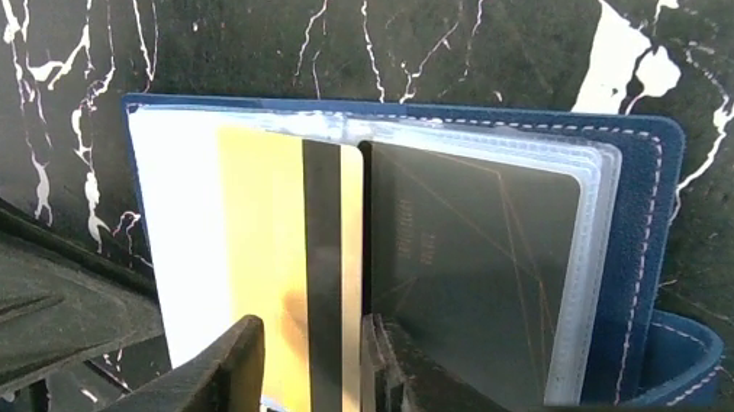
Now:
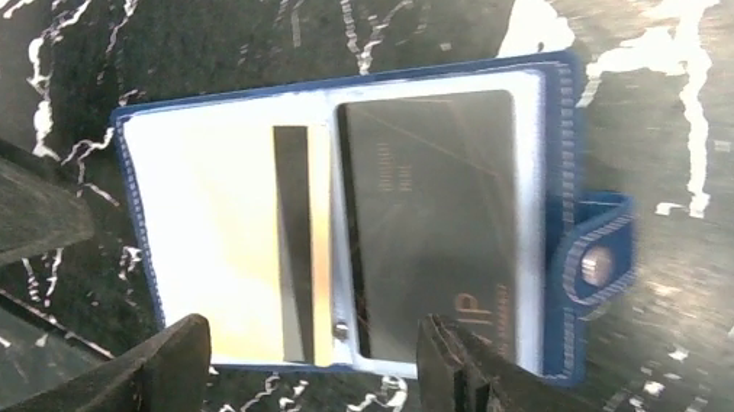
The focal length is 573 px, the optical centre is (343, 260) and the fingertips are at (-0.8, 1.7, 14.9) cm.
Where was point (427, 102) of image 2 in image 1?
[465, 165]
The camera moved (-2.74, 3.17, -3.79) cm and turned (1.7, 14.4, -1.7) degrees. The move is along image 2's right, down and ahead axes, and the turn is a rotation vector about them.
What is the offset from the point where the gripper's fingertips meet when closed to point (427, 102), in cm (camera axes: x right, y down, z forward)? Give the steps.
Match in image 1: (465, 165)
Lens distortion: small
Corrected for the turn = (465, 165) rotated by (-1.7, -14.4, 1.7) degrees = (321, 186)
Disparity in x = 321 − 427 = -106 px
Pixels from centre = 321 − 343 = -22 px
Depth = (focal length × move right − pixels from centre × move ahead) / disparity = (573 × (-2.74) − (-22) × (-3.79)) / (-106) = (-1570.02 − 83.38) / (-106) = -1653.4 / (-106) = 15.6 cm
Right of the camera = (x − centre x) × depth / focal length = (427 − 343) × 15.6 / 573 = 2.3 cm
Down from the camera = (y − centre y) × depth / focal length = (102 − 260) × 15.6 / 573 = -4.3 cm
From the fingertips = (right, down, depth) − fingertips = (2.3, -4.3, 15.6) − (-0.8, 1.7, 14.9) = (3.1, -6.0, 0.7) cm
Between the fingers? no
